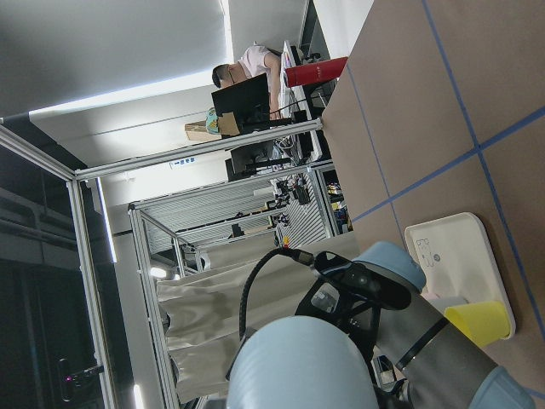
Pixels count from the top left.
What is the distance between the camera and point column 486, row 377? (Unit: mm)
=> 407mm
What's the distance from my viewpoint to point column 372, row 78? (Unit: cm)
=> 94.7cm
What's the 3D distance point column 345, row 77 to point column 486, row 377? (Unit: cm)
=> 89.8cm
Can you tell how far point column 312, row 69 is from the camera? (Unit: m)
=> 1.334m
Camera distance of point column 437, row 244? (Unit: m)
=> 0.820m
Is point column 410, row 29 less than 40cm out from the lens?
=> no
